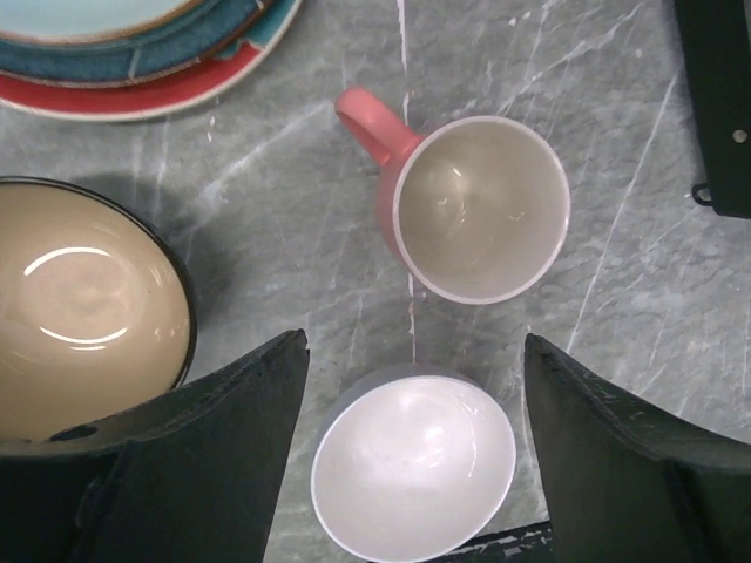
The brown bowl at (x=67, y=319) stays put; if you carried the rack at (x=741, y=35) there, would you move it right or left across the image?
left
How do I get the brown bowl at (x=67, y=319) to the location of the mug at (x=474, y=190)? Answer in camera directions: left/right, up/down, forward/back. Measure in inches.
right 8.4, then up 3.0, then forward 2.1
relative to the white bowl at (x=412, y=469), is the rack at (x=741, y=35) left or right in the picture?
right
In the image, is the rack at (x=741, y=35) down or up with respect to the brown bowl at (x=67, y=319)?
up
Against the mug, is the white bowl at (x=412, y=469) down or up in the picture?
down
